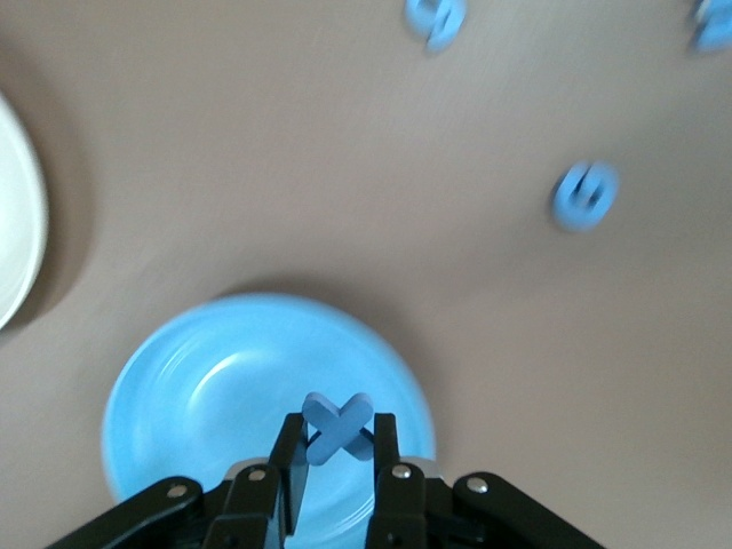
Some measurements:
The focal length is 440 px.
The distance separating the plate at <196, 390> and pixel <264, 422> is roughly 0.05 m.
The distance separating pixel <281, 408> and pixel <199, 474> is roughly 0.07 m.
The distance separating pixel <114, 432> and pixel <604, 324> is roughly 0.31 m.
The distance separating pixel <660, 403> and pixel <434, 484> is roughly 0.24 m.
The plate at <196, 390> sits 0.28 m from the camera.
The camera sees pixel <199, 474> at a depth of 0.29 m.
When pixel <434, 484> and pixel <604, 324> are compared by distance to the camera, the closer is pixel <434, 484>.
